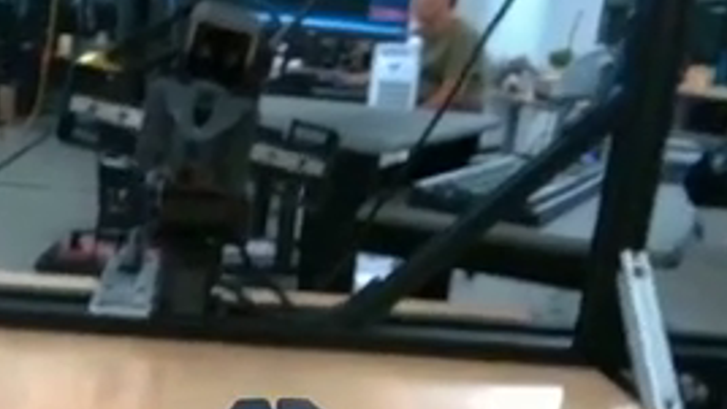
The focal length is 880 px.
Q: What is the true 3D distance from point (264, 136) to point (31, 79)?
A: approx. 5983 mm
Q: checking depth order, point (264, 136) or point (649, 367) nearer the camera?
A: point (264, 136)
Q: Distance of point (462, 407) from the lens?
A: approx. 673 mm
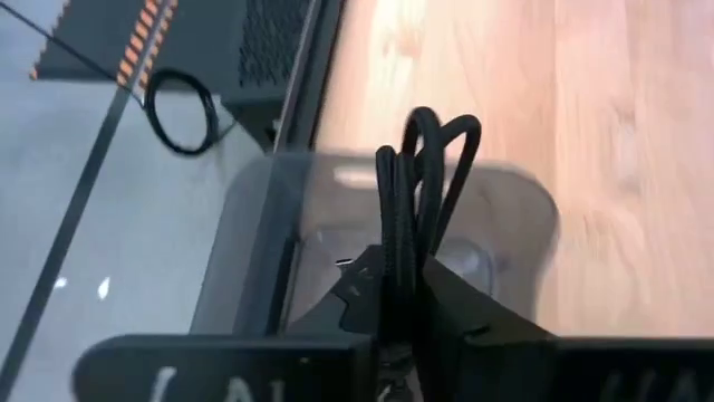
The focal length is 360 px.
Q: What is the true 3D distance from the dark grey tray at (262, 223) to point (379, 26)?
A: approx. 178 mm
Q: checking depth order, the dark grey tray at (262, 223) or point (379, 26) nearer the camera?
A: the dark grey tray at (262, 223)
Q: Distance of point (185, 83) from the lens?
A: approx. 1193 mm
